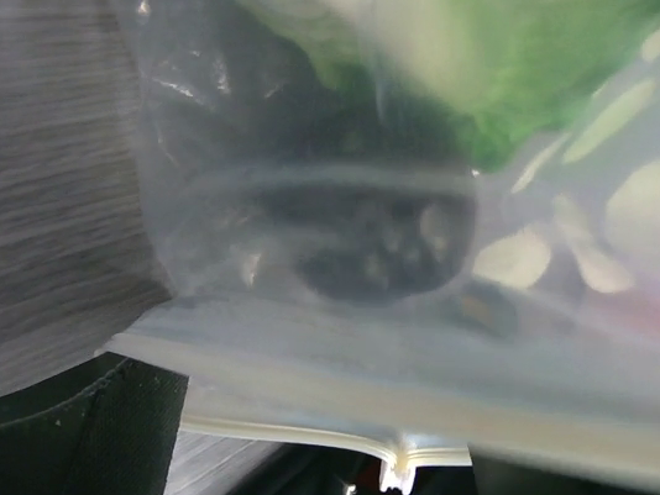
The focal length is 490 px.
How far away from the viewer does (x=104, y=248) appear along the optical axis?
13.3 centimetres

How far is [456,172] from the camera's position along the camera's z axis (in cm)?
18.4

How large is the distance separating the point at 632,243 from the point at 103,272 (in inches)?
8.42

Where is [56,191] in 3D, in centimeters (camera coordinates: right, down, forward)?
(-6.8, -1.4, 12.0)

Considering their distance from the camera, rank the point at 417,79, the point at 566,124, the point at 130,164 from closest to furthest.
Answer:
1. the point at 130,164
2. the point at 417,79
3. the point at 566,124

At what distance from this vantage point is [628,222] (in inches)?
8.35

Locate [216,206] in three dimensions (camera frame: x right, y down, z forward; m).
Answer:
(-0.036, -0.013, 0.154)

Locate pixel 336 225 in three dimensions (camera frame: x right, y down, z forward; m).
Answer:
(0.002, -0.008, 0.175)

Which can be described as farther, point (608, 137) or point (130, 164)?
point (608, 137)

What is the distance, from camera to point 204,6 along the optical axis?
0.429ft

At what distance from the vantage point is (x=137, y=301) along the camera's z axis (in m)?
0.14

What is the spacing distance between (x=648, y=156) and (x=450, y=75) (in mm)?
105

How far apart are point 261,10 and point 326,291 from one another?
0.09 m

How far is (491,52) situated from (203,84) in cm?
10.5

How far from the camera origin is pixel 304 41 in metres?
0.15

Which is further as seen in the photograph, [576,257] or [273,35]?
[576,257]

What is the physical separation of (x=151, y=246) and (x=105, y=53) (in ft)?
0.17

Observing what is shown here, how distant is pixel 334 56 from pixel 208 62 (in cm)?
4.0

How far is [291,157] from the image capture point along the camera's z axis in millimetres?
162

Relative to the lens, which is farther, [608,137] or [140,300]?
[608,137]

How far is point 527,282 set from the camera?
0.668ft

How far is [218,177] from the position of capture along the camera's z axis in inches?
5.97

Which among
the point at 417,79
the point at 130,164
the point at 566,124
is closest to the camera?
the point at 130,164
